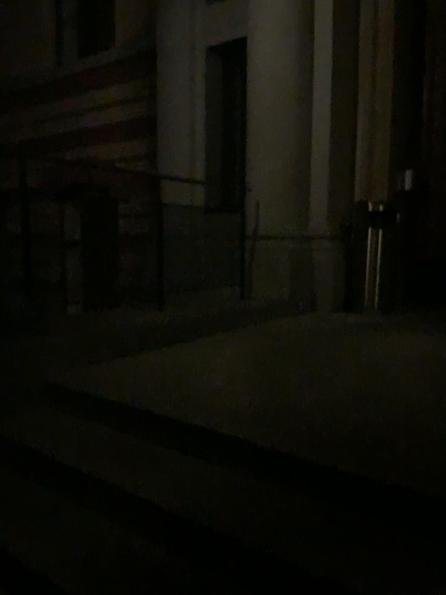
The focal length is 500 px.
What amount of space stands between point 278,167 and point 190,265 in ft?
4.52

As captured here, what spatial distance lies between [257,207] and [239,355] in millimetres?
2112

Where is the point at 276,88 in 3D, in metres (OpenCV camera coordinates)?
(0.50, -1.87, 4.62)

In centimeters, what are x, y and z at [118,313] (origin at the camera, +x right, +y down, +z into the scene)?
(-67, 15, 324)

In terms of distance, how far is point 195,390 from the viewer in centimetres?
229

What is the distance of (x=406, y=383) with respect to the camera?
2.43 metres

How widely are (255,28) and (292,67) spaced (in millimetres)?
482

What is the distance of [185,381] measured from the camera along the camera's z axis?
246 centimetres

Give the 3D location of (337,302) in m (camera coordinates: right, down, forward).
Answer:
(1.07, 0.10, 4.67)

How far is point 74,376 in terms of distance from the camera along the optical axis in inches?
100

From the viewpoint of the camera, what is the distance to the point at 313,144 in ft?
15.6

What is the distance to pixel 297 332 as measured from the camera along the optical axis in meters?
3.64

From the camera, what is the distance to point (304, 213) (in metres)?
4.87

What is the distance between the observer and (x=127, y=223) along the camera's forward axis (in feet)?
11.5

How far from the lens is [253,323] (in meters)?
3.89
